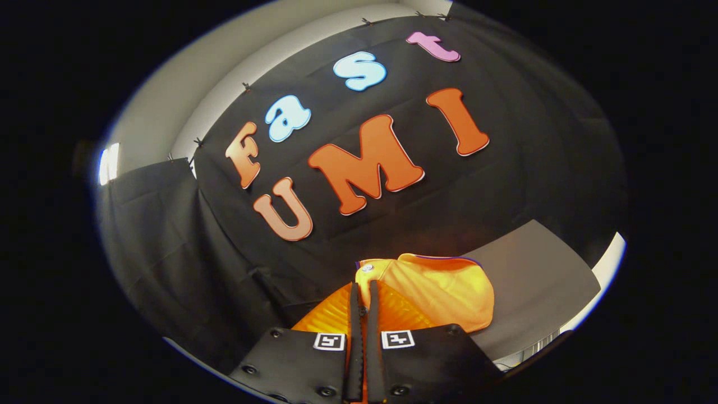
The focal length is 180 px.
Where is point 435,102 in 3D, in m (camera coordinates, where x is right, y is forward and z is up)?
(0.281, 0.564, 0.480)

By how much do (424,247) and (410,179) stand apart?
35.3 centimetres

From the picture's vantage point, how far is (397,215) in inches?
29.27

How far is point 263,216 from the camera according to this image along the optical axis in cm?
86.4

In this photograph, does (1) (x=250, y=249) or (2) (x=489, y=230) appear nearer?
(2) (x=489, y=230)

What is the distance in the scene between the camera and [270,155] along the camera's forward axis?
2.500 ft

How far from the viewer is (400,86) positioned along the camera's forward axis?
56.5 centimetres

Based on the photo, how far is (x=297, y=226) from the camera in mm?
842

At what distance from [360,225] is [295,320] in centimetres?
83.1

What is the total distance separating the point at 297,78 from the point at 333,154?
1.769 ft

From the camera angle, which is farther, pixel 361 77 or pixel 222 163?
pixel 222 163

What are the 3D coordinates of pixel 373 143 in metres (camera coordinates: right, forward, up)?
(0.036, 0.655, 0.286)

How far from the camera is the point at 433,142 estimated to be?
0.622 m

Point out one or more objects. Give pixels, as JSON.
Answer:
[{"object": "orange garment", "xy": [443, 292]}, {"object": "pale wall", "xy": [168, 95]}]

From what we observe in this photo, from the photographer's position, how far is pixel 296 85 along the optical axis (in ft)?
2.133

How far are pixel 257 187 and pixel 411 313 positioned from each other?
37.19 inches

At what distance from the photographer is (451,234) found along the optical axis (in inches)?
28.93

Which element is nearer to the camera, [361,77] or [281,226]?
[361,77]
